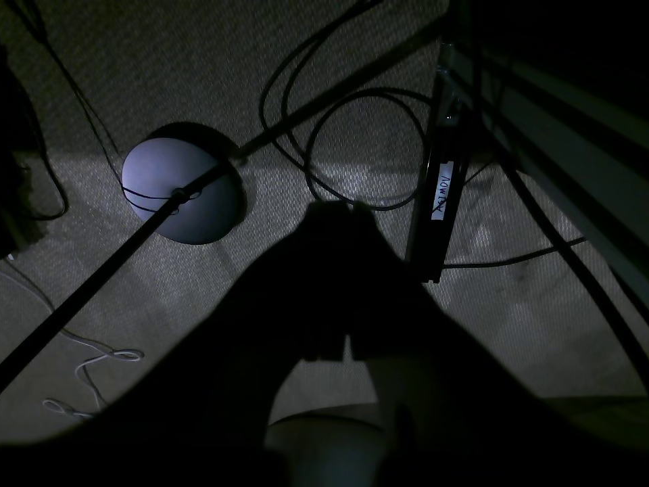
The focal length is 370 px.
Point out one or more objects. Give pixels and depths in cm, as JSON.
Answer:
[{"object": "labelled black bar", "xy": [441, 203], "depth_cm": 71.9}, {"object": "carpeted floor", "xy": [170, 285], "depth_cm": 101.0}]

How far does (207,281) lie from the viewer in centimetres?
99.0

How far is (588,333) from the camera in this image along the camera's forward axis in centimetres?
94.2

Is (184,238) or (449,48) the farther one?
(184,238)

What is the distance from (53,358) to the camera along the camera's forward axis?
3.901 ft

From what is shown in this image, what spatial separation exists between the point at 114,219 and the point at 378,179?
637 mm

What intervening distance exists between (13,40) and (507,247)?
1.076m

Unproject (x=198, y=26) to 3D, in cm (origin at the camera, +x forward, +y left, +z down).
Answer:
(65.7, 22.1, -38.3)

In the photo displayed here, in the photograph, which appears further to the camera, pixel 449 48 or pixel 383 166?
pixel 383 166

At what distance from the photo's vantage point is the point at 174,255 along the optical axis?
37.45 inches

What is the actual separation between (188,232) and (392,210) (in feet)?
1.550

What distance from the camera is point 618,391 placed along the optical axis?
105.5 centimetres

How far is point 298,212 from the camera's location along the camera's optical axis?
849mm

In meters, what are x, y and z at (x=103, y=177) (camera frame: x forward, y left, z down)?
(0.843, 0.494, -0.148)

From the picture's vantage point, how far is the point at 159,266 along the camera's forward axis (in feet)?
3.201

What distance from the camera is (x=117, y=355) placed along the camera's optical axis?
1163 millimetres

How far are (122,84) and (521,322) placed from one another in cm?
106.6
